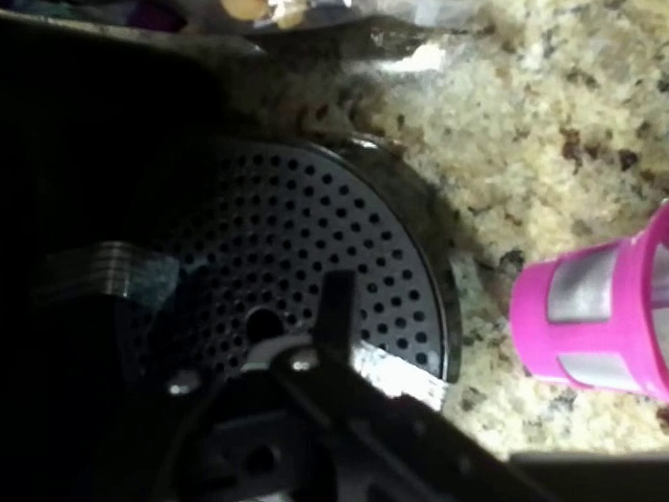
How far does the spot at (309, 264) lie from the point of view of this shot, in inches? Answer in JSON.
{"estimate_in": 8.3}
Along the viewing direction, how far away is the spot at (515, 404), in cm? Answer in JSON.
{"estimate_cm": 22.3}
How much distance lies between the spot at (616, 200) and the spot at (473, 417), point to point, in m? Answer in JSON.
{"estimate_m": 0.085}
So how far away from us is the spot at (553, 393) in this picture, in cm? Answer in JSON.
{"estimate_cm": 21.6}
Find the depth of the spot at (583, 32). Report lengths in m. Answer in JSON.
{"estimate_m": 0.196}
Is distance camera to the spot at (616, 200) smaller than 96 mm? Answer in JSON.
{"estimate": false}
